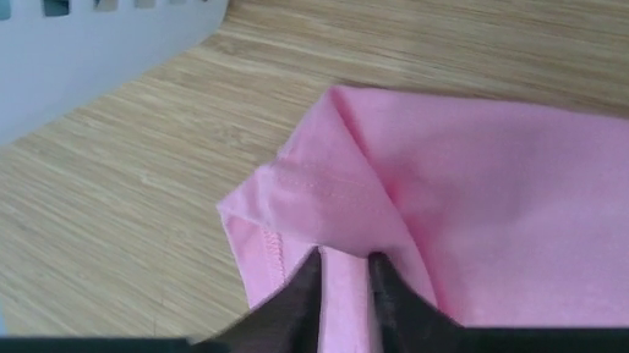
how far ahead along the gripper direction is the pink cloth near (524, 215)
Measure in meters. 0.005 m
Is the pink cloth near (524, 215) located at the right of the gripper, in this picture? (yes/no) yes
